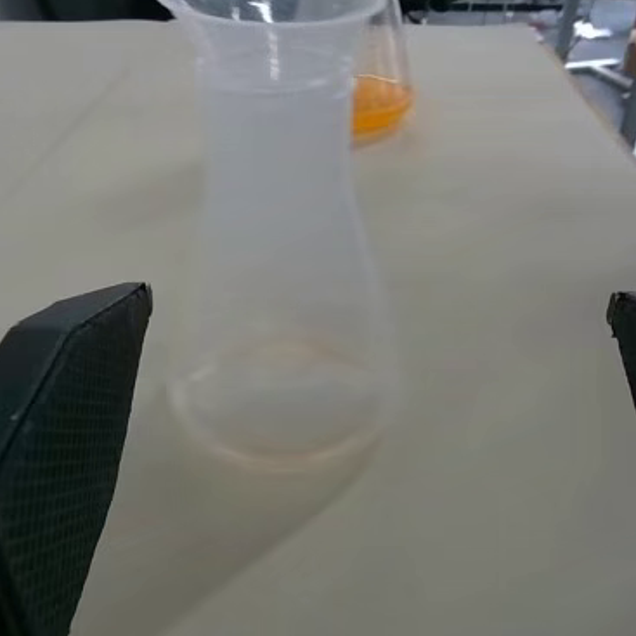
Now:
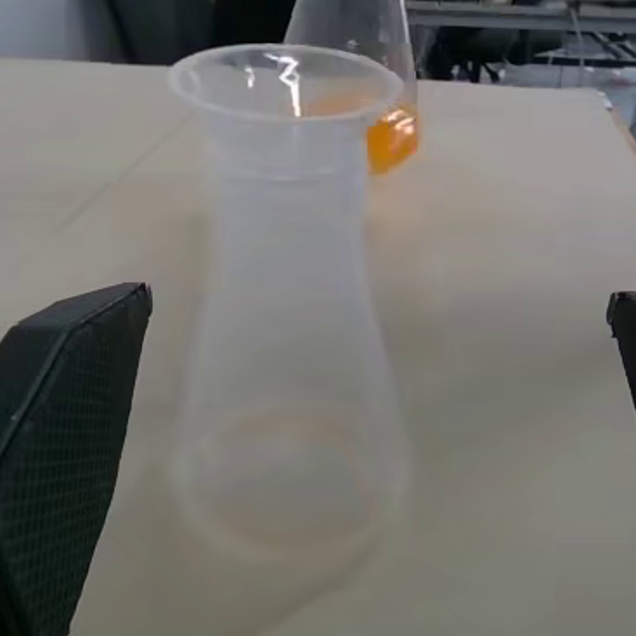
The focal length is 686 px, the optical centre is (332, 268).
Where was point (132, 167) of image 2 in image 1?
[76, 122]
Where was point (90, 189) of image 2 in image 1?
[36, 146]
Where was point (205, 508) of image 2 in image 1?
[213, 425]
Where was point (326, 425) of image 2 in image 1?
[318, 341]
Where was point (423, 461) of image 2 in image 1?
[414, 365]
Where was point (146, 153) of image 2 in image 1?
[88, 108]
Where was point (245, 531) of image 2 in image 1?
[255, 441]
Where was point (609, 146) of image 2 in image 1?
[543, 77]
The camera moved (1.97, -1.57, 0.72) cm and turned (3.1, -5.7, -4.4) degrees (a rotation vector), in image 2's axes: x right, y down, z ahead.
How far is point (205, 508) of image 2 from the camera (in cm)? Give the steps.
Match in image 1: (213, 425)
Lens distortion: small
With the camera's turn undone = (213, 425) rotated by (-3.1, 5.7, 4.4) degrees = (268, 455)
Disparity in x = 268 − 205 = 63 px
Pixels from centre = 268 − 332 = -64 px
Depth = (focal length × move right − pixels from centre × move ahead) ÷ disparity = (686 × 1.97 − (-64) × 0.72) ÷ 63 = (1351.42 − (-46.08)) ÷ 63 = 1397.5 ÷ 63 = 22.2 cm
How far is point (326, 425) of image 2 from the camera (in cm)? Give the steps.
Match in image 1: (318, 341)
Lens distortion: small
With the camera's turn undone = (318, 341) rotated by (-3.1, 5.7, 4.4) degrees = (379, 380)
Disparity in x = 379 − 326 = 53 px
Pixels from centre = 379 − 332 = 47 px
Depth = (focal length × move right − pixels from centre × move ahead) ÷ disparity = (686 × 1.97 − 47 × 0.72) ÷ 53 = (1351.42 − 33.84) ÷ 53 = 1317.58 ÷ 53 = 24.9 cm
